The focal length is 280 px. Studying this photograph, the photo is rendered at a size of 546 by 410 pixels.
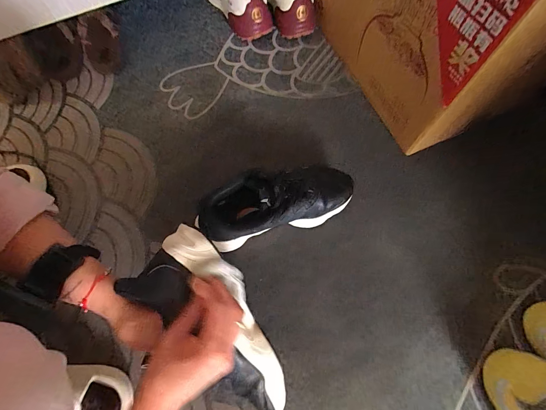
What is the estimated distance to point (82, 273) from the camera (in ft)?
1.025

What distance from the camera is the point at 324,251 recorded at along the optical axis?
1.635 ft

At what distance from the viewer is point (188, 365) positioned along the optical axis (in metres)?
0.267

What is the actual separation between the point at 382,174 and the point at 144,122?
50.7 centimetres

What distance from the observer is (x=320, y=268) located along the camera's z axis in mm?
492

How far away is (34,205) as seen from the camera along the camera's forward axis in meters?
0.324

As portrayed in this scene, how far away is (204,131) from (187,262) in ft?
1.216

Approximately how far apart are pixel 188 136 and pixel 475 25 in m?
0.507

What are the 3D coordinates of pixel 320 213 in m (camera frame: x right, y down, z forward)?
(0.081, 0.014, 0.484)

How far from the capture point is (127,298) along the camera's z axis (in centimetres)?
32.2

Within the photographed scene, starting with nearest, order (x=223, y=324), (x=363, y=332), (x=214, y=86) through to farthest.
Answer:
(x=223, y=324), (x=363, y=332), (x=214, y=86)

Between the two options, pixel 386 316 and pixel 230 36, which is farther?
pixel 230 36

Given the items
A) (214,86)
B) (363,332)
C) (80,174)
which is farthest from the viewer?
(214,86)

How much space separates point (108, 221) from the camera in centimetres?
53.8

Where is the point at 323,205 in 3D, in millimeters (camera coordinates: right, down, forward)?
(84, 1, 474)

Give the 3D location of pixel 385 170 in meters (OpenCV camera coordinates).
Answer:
(0.221, -0.067, 0.557)

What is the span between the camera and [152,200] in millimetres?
554

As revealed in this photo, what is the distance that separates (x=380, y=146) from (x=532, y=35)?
268 mm

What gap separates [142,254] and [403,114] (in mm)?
548

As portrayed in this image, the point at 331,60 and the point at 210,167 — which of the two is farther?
the point at 331,60

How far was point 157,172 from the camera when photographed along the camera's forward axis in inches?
22.71

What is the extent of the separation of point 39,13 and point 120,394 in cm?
68.7

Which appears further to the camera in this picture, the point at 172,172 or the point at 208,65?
the point at 208,65
